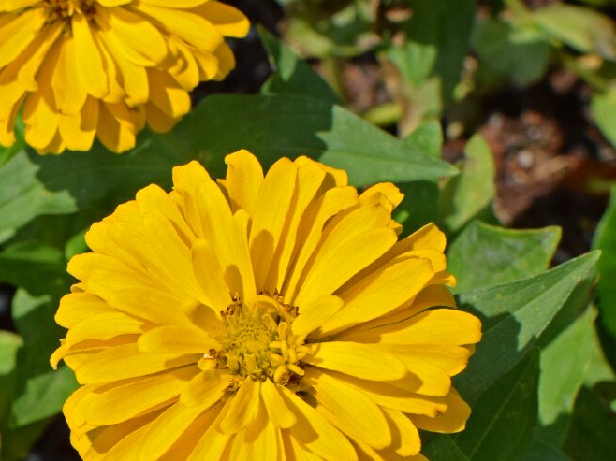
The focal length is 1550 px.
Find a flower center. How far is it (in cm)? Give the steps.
Location: (258, 341)
Edges: (218, 339), (303, 342)
Apparent size = √((303 - 218)² + (342 - 339)²) = 85 px
Real size ≈ 1.3 cm
Depth = focal length · real size / apparent size = 1550 · 1.3 / 85 = 23.7 cm
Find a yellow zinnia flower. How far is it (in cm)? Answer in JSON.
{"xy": [261, 357], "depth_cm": 23.1}
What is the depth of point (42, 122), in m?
0.258
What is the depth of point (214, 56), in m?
0.257
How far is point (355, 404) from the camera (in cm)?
22.1
